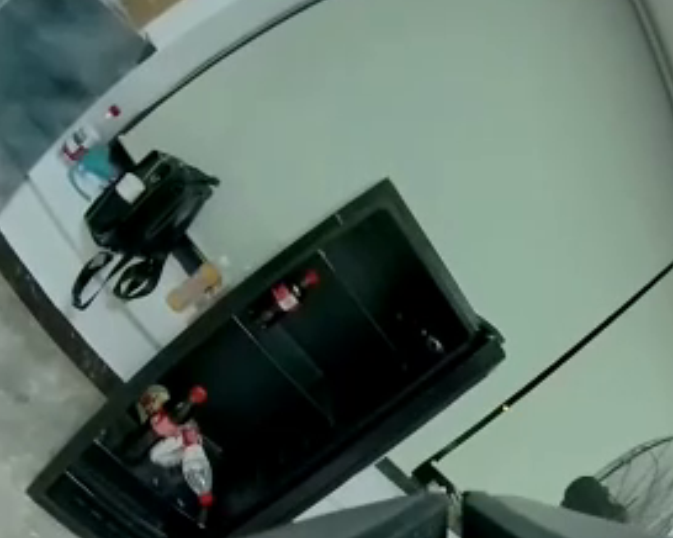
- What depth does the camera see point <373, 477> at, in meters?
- 1.52 meters
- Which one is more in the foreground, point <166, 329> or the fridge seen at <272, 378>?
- the fridge seen at <272, 378>
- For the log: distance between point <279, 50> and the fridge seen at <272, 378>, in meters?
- 1.05 meters
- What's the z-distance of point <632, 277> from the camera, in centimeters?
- 142 centimeters
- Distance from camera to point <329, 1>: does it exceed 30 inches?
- yes
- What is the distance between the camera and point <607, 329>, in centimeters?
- 147 centimeters
